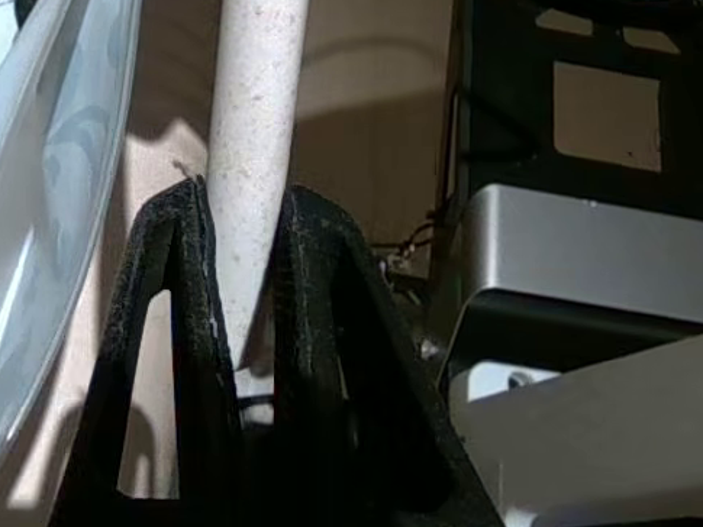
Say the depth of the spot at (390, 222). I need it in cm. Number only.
124.5
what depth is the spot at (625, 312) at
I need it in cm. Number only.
46.6
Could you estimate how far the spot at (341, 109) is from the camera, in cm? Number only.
126.6
